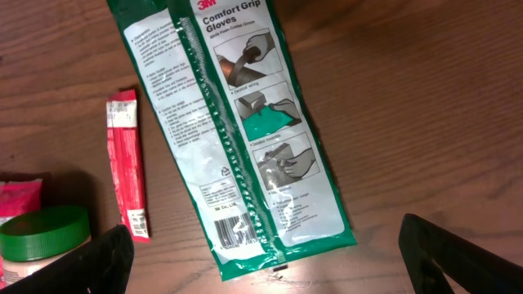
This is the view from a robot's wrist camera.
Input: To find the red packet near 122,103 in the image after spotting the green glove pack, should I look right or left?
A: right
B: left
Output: B
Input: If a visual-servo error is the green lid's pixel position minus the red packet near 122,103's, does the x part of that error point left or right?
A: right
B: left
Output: B
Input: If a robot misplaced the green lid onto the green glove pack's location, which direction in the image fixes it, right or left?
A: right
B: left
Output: B
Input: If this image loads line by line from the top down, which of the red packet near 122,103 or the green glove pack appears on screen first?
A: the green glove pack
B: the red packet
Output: A
